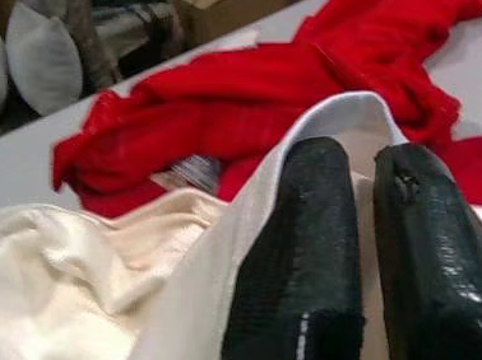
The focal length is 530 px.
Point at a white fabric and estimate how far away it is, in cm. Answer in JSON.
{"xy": [42, 54], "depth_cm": 118.2}
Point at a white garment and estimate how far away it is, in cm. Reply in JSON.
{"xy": [26, 309], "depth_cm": 18.8}
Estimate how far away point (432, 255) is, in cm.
6.4
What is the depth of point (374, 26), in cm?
46.9
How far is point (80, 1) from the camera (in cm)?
125.0
